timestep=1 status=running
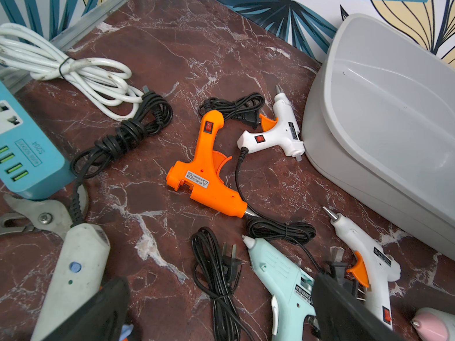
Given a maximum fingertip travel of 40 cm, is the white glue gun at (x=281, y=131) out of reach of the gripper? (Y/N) N
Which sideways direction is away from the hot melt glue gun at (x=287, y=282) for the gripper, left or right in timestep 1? left
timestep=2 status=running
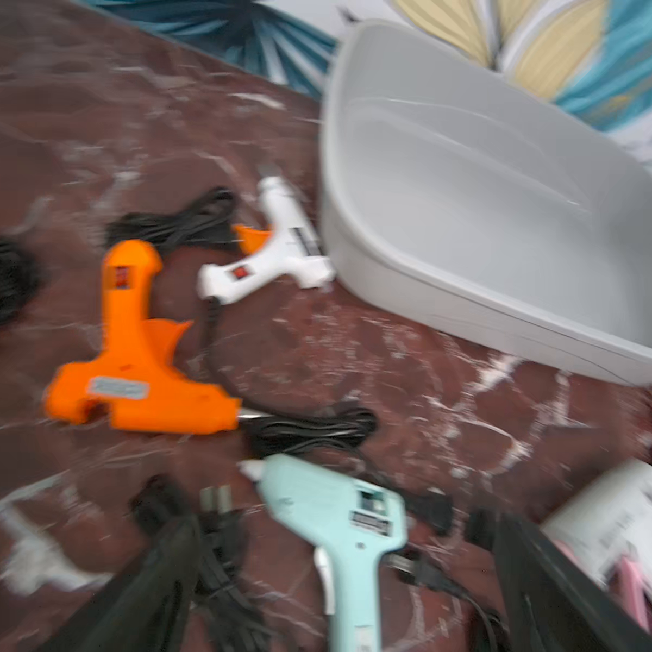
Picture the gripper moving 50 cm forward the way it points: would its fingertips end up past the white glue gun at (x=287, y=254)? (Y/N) Y
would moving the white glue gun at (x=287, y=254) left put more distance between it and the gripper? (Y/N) Y
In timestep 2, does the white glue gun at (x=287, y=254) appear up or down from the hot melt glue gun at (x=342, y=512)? up
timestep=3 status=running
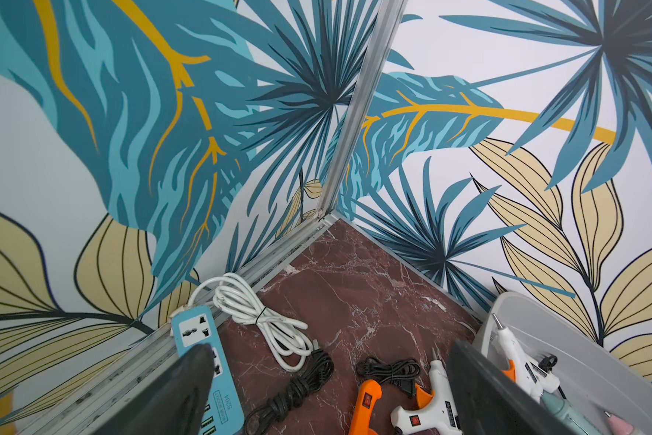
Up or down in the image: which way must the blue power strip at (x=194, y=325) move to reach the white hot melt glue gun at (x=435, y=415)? down
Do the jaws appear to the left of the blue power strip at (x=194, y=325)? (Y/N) N
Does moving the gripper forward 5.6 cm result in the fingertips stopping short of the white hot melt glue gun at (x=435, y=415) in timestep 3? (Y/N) Y
